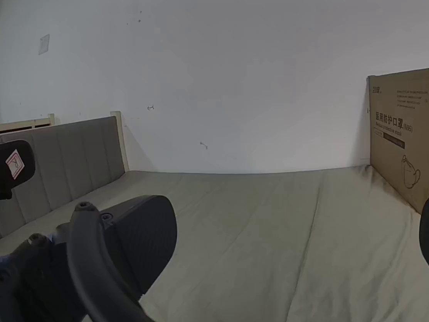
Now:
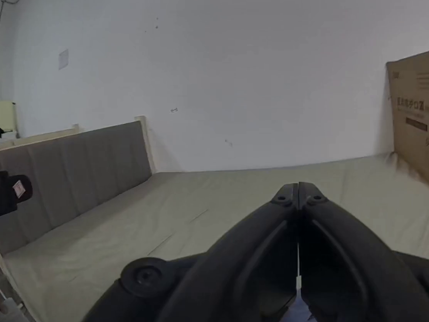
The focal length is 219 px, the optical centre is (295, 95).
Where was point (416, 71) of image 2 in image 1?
[397, 89]
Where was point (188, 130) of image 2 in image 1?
[163, 129]
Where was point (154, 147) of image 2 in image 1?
[128, 145]
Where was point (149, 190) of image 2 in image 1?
[121, 189]
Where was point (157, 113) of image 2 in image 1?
[133, 109]
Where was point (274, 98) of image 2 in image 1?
[252, 104]
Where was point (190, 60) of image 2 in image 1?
[170, 58]
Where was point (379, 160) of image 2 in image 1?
[354, 172]
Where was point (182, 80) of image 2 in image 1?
[161, 78]
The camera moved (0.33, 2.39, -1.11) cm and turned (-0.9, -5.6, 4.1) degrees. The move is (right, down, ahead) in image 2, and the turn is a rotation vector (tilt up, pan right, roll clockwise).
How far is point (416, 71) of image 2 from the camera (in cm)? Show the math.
Same point in image 1: (397, 89)
Lens distortion: too large to triangulate
Estimated depth ≈ 79.3 cm
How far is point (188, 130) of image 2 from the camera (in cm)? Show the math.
Same point in image 1: (163, 129)
Lens distortion: too large to triangulate
Estimated depth ≈ 120.0 cm
